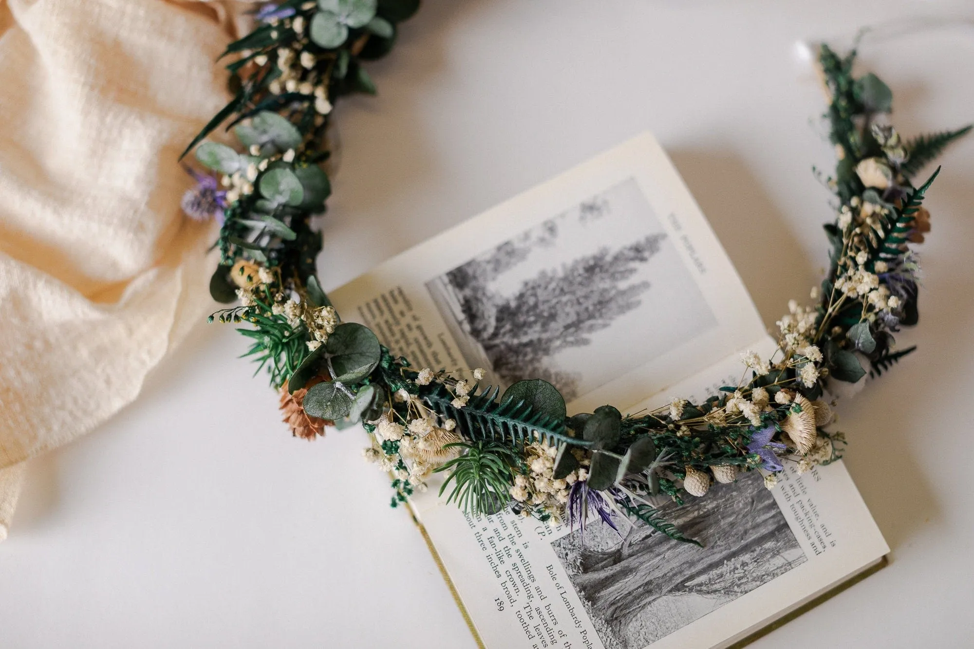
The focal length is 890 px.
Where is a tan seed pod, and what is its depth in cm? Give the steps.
Position in the image: (801, 425)
Endpoints: (800, 395), (801, 454)
Span in pixels = √((801 - 800)² + (454 - 395)²) = 59 px
Real span ≈ 2.1 cm
Distance = focal length · real span / span in pixels = 890 · 2.1 / 59 = 31.7 cm
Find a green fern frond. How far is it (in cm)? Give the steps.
Position in the image: (498, 419)
Endpoints: (422, 396), (590, 442)
Span in pixels = √((590 - 422)² + (442 - 396)²) = 174 px
Real span ≈ 6.2 cm
Distance = focal length · real span / span in pixels = 890 · 6.2 / 174 = 31.7 cm
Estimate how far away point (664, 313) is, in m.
0.37
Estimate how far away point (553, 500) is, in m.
0.33
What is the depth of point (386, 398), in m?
0.32
